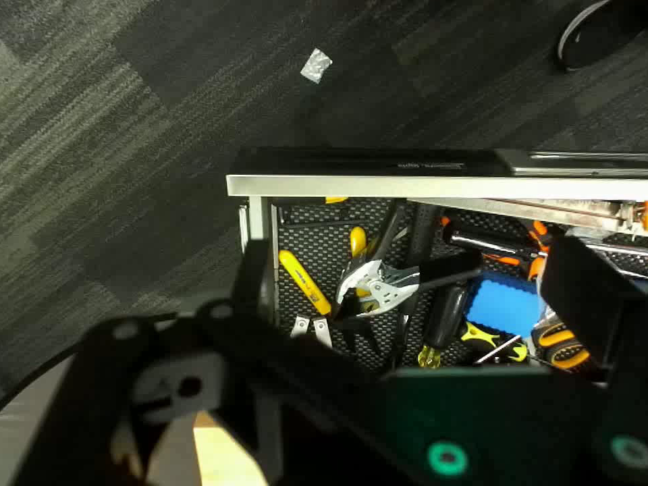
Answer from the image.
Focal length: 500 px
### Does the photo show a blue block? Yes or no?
yes

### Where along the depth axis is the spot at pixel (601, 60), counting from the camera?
Somewhere near 117.0 centimetres.

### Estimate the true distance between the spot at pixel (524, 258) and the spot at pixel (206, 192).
~101.9 centimetres

